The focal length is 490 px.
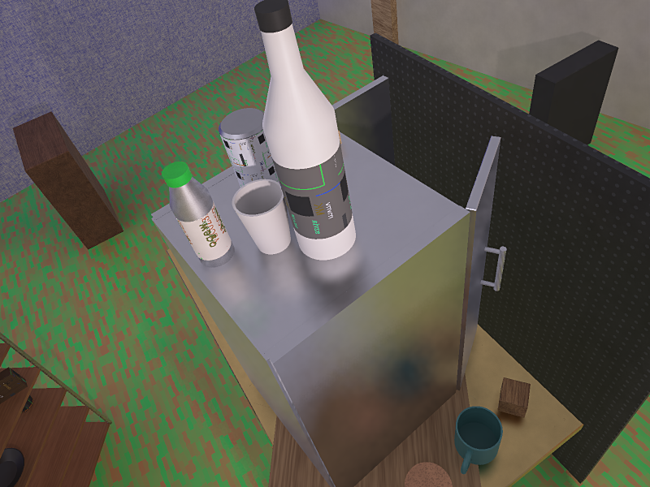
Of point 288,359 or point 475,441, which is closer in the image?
point 288,359

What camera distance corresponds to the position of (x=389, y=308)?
2.091 feet

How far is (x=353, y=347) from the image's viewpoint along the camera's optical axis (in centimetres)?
63.2

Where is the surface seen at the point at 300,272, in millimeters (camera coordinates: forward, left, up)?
(613, 31, -36)

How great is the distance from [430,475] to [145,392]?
1.61m

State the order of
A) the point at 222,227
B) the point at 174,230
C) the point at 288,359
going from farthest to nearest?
the point at 174,230 → the point at 222,227 → the point at 288,359

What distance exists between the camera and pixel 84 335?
8.016 ft

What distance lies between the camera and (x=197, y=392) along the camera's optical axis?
2137 millimetres

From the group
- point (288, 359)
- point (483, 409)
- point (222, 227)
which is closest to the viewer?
point (288, 359)

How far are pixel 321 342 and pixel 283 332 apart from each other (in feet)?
0.16

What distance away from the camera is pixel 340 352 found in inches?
24.29

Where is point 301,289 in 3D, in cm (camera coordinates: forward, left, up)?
(59.5, 2.8, -5.5)

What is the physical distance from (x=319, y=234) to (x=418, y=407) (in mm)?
506

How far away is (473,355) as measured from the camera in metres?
1.08

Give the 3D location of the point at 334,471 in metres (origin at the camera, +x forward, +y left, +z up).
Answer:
(0.832, -0.016, -0.385)

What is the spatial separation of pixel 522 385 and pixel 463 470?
209mm

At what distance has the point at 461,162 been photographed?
1329mm

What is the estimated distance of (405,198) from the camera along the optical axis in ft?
2.19

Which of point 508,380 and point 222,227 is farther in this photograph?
point 508,380

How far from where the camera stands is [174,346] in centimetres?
231.2

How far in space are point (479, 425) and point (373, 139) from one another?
60.2 cm

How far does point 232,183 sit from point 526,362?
1229 mm

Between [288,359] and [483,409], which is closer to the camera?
[288,359]
